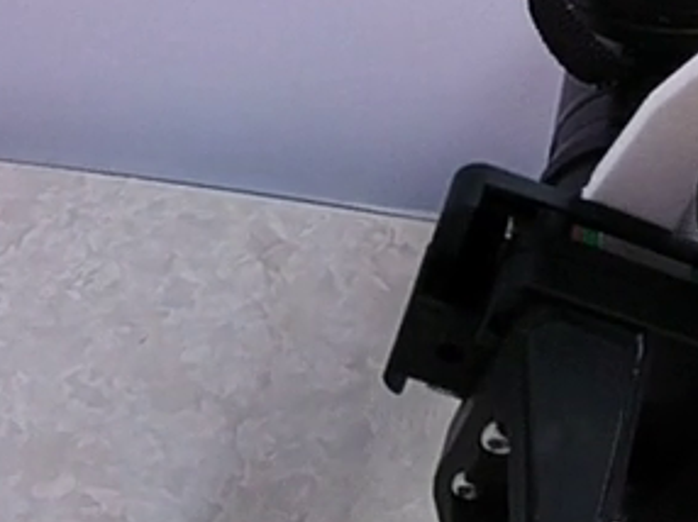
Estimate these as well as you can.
larger camera distance the spot at (484, 196) or the spot at (372, 408) - the spot at (372, 408)
the spot at (255, 357) to the spot at (425, 284) straight line - 37.8 centimetres
nearer item, the spot at (98, 262) vs the spot at (413, 479) - the spot at (413, 479)
range to the spot at (425, 284) - 16.0 centimetres
measured distance the spot at (484, 196) to the spot at (413, 479) - 32.3 centimetres
camera-to-spot at (255, 357) distance - 52.7 centimetres
